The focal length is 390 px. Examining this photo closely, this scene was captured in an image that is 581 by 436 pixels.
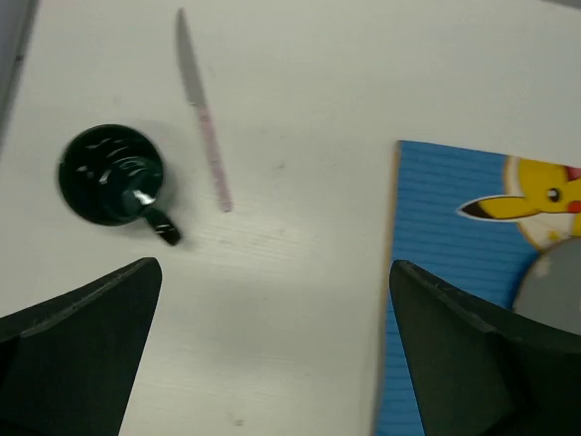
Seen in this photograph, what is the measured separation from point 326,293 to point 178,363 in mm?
172

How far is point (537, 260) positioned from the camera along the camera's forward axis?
43.6 cm

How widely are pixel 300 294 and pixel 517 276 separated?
25.7 cm

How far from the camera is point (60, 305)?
9.4 cm

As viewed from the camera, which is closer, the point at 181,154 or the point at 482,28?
the point at 181,154

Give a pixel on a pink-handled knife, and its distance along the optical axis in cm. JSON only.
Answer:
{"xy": [203, 111], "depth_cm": 42.9}

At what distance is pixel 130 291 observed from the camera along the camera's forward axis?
0.120 m

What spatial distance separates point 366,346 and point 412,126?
0.841ft

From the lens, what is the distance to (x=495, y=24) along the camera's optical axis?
48.2 cm

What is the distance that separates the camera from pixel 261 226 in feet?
1.392

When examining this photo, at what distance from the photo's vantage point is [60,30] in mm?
423

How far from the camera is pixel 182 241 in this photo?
0.414 m

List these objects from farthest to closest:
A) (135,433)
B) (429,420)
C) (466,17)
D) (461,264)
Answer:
(466,17) > (461,264) > (135,433) > (429,420)

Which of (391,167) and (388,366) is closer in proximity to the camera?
(388,366)

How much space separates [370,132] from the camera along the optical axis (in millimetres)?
449

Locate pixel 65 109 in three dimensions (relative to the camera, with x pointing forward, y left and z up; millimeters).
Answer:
(415, 243, 117)

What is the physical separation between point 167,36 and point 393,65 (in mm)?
263

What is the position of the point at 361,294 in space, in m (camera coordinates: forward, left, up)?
(0.428, -0.078, -0.084)

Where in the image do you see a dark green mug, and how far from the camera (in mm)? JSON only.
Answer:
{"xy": [108, 174], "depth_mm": 376}

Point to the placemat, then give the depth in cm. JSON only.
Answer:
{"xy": [453, 247], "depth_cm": 44.3}
